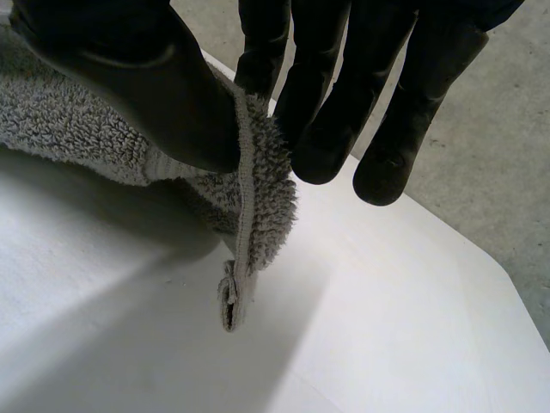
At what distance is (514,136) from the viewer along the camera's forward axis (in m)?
0.565

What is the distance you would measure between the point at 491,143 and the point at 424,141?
10.7 cm

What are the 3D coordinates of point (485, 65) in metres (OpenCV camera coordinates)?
(0.352, -0.228, 0.553)

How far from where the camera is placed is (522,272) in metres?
0.618

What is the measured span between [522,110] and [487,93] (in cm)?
6.1

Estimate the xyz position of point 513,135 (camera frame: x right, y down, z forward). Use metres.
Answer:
(0.407, -0.115, 0.565)

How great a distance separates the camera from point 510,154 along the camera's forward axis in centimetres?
57.5

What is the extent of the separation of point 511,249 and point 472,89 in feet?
0.980

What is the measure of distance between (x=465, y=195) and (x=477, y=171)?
0.048 metres

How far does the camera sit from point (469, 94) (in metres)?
0.572

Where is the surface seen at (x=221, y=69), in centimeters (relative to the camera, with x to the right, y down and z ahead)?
(-10.2, -27.1, 68.2)

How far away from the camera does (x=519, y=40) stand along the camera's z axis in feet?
1.732

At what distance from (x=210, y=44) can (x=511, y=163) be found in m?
0.628

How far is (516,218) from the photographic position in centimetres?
59.8

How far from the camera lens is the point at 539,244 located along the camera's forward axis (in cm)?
59.6

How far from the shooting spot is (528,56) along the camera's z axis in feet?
1.735

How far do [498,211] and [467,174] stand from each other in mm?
87

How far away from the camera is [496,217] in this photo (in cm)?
61.0
